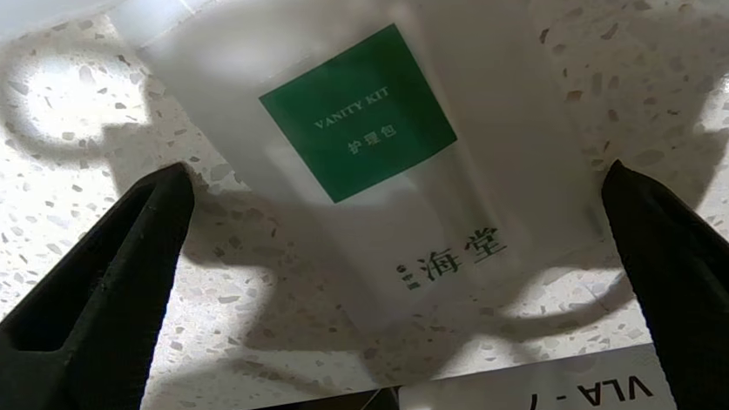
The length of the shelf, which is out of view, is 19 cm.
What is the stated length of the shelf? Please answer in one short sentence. The stated length of the shelf is 19 cm.
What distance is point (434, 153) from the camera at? Point (434, 153) lies at roughly 4.8 in from the camera.
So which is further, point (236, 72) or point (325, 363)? Seen from the camera, of point (236, 72) and point (325, 363) the further one is point (325, 363).
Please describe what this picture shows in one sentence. Two black gripper fingers are positioned on either side of a translucent vanity kit packet lying on a pale speckled surface.
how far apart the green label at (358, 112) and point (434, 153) Taking depth into account, the green label at (358, 112) and point (434, 153) are 0.7 in apart.
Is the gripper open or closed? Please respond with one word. Open
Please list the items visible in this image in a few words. Vanity kit packet, black gripper fingers, speckled surface, lettered white object
